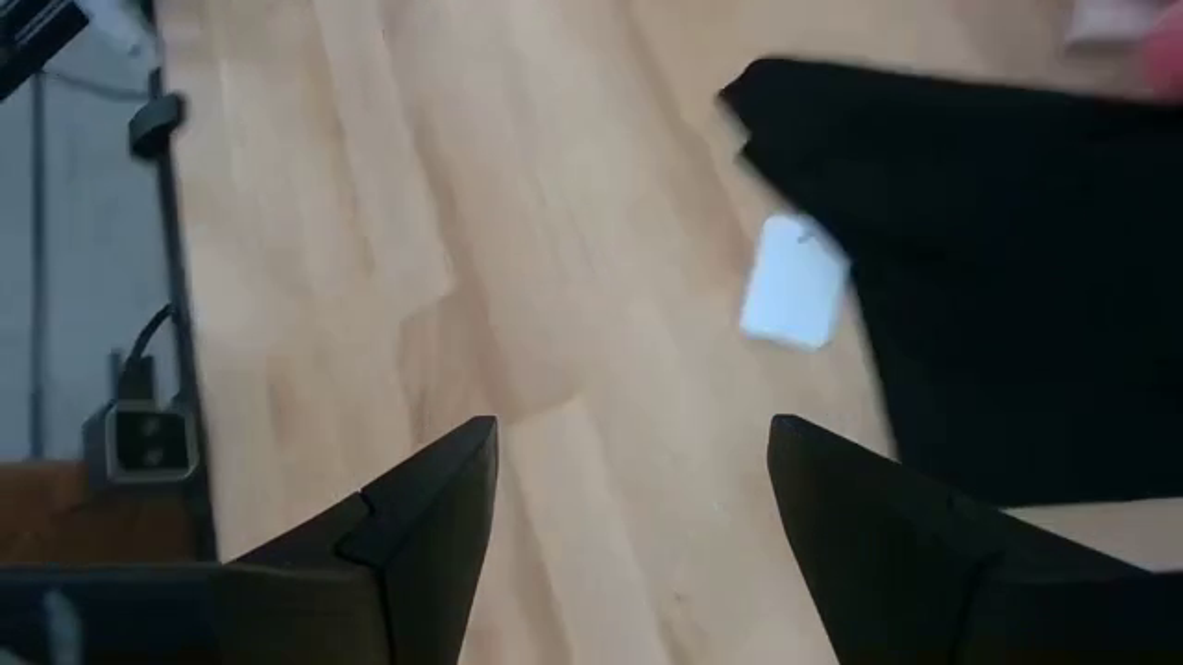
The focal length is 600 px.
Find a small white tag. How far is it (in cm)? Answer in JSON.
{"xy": [803, 265], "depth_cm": 24.5}
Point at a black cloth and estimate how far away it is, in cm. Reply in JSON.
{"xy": [991, 193], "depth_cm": 22.1}
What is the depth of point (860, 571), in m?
0.079
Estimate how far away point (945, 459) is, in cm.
21.4
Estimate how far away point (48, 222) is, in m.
2.295
